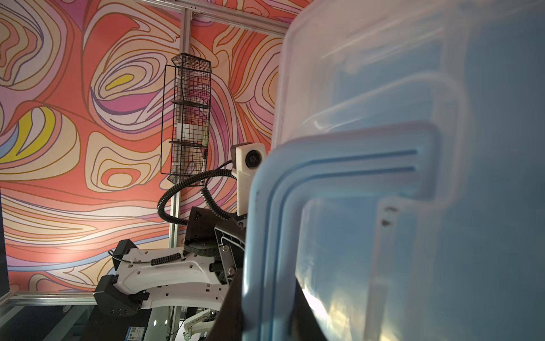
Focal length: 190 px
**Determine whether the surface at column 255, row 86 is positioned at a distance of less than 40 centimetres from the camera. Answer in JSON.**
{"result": false}

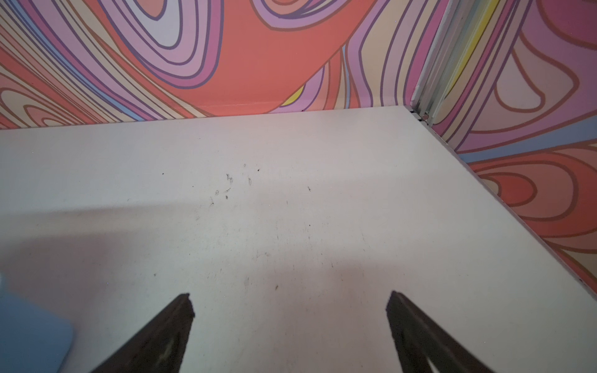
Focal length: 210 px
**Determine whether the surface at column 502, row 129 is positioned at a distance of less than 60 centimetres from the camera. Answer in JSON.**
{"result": true}

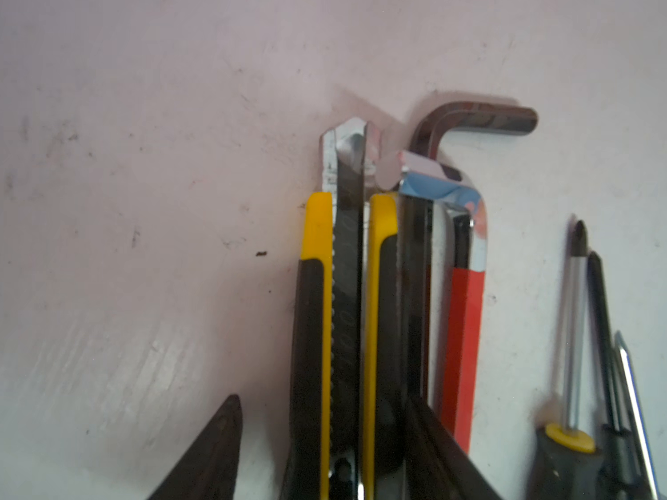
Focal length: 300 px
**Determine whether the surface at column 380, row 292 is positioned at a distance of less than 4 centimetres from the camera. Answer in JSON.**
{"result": false}

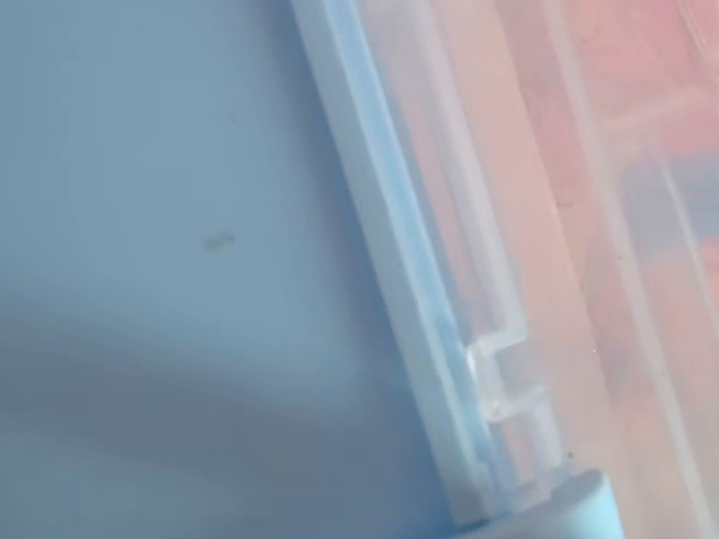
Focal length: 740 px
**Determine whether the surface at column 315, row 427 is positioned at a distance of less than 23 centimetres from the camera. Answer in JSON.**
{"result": true}

